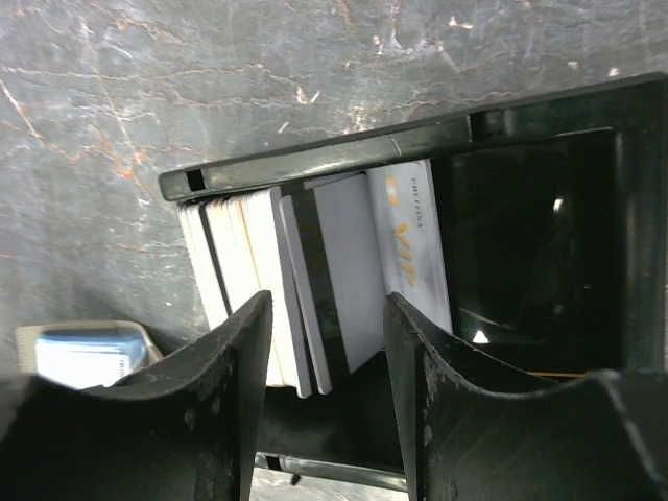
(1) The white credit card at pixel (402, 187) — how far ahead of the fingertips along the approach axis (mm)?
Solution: 39 millimetres
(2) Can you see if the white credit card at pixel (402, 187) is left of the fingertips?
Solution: nope
